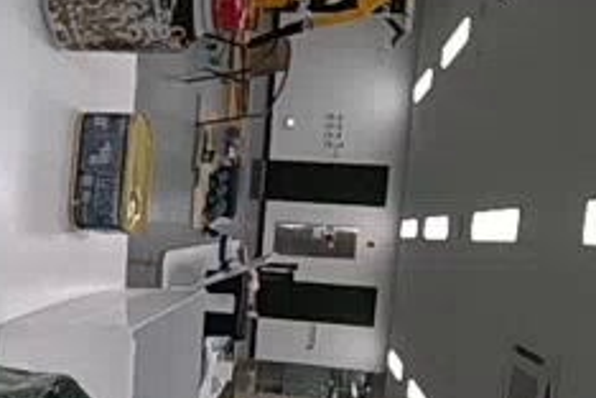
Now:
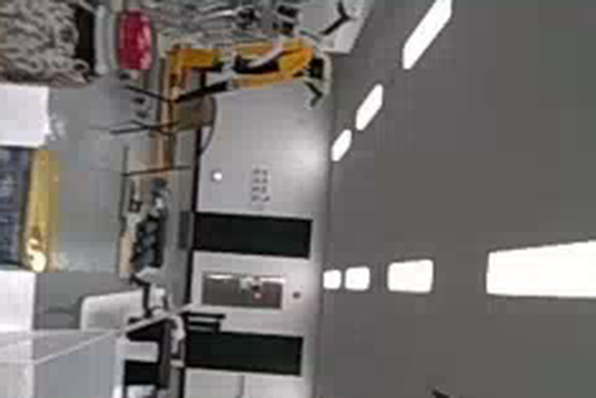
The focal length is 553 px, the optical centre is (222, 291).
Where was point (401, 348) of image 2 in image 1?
[481, 301]
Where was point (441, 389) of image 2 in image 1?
[526, 345]
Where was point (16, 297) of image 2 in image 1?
[113, 258]
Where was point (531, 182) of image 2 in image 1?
out of view
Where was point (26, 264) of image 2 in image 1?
[125, 227]
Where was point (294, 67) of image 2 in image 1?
[373, 2]
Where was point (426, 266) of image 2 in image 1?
[513, 215]
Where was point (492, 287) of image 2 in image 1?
[590, 237]
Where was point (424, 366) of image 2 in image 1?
[506, 320]
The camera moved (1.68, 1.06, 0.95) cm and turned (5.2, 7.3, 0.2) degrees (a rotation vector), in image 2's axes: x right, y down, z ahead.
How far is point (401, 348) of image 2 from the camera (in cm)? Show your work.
Match in image 1: (481, 301)
Lens distortion: small
Corrected for the turn = (481, 301) rotated by (-5.2, -7.3, -0.2) degrees = (401, 349)
Parallax in y = 349 - 348 = 1 px, too small to triangulate
Depth ≈ 575.9 cm
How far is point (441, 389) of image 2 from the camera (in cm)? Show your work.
Match in image 1: (526, 345)
Lens distortion: small
Corrected for the turn = (526, 345) rotated by (-5.2, -7.3, -0.2) degrees = (443, 391)
Parallax in x = 443 - 441 = 2 px, too small to triangulate
Depth ≈ 454.6 cm
